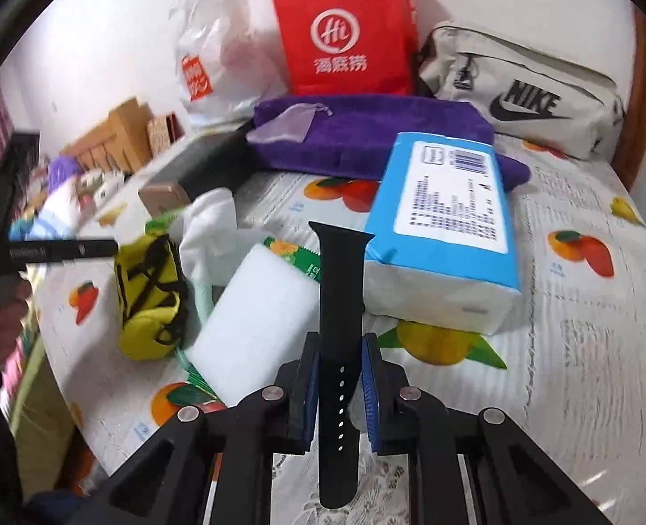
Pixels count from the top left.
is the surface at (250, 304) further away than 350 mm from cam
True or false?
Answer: false
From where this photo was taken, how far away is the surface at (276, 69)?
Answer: about 451 mm
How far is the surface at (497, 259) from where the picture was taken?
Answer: about 121 mm
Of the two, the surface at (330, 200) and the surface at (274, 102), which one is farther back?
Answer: the surface at (274, 102)
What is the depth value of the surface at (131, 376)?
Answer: about 169 mm
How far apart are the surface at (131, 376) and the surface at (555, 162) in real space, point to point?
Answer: about 555 mm
